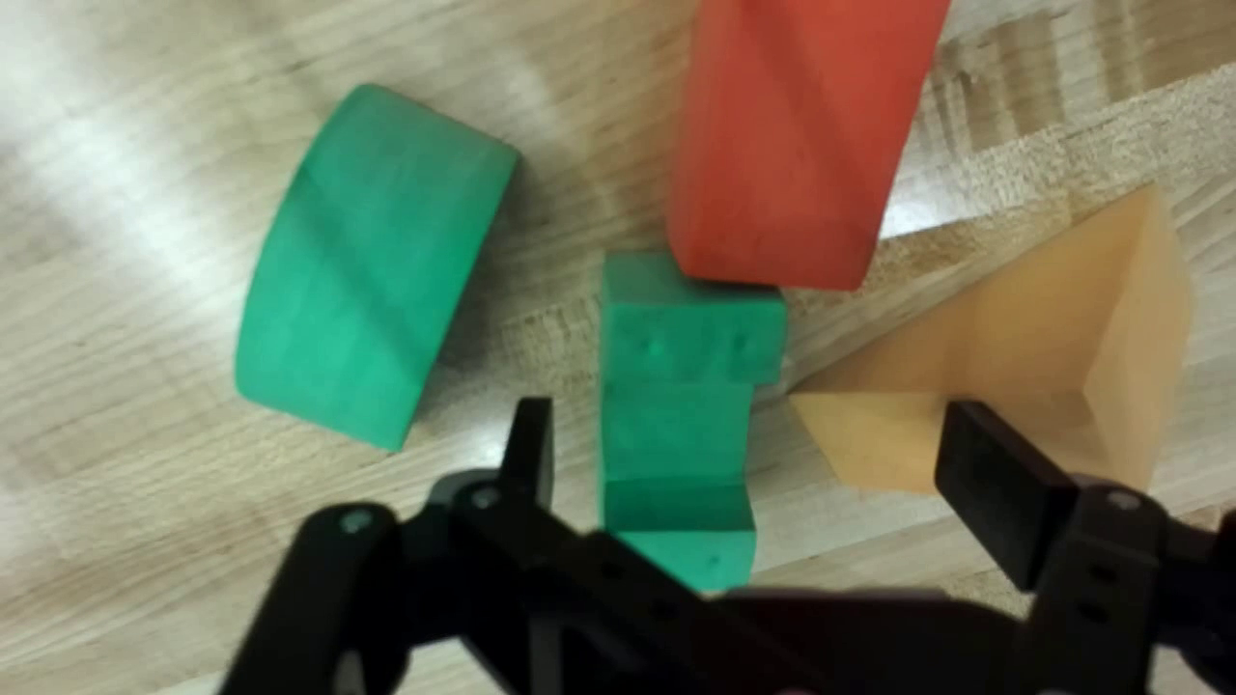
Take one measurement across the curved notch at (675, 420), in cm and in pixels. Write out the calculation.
Real size: about 3.6 cm
Edge pixels: (600, 416), (748, 425)
Size in pixels = sqrt((748 - 600)^2 + (425 - 416)^2) = 148 px
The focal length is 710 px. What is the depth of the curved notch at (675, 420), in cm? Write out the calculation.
Depth = focal length * real size / size in pixels = 710 * 3.6 / 148 = 17.3 cm
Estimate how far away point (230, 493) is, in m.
0.197
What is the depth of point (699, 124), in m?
0.135
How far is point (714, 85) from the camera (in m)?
0.128
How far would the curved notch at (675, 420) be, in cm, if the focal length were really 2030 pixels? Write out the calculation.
Depth = focal length * real size / size in pixels = 2030 * 3.6 / 148 = 49.4 cm
